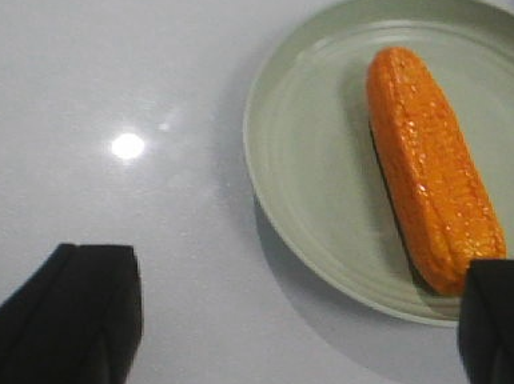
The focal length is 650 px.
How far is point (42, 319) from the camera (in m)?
0.089
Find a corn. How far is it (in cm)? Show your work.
Pixel: (447, 222)
Opposite edges: (387, 185), (469, 152)
Apparent size = √((469 − 387)² + (185 − 152)²) = 88 px
Physical size ≈ 4.2 cm
Distance from the camera = focal length × physical size / apparent size = 650 × 4.2 / 88 = 31.0 cm
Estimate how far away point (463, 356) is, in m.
0.107
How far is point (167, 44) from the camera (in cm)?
37.8
